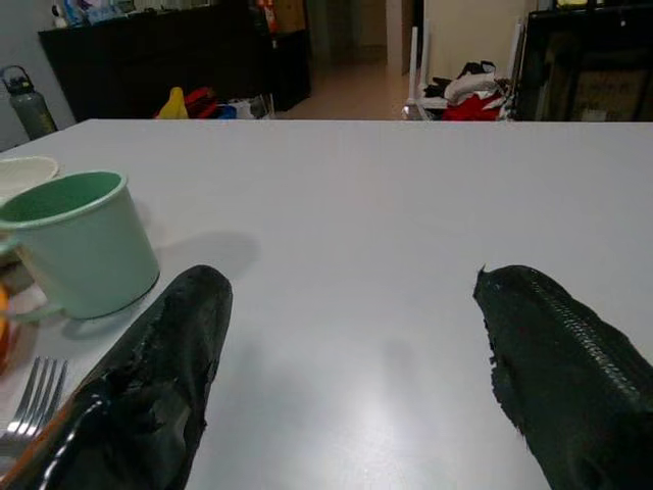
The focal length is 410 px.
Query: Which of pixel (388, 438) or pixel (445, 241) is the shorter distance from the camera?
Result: Pixel (388, 438)
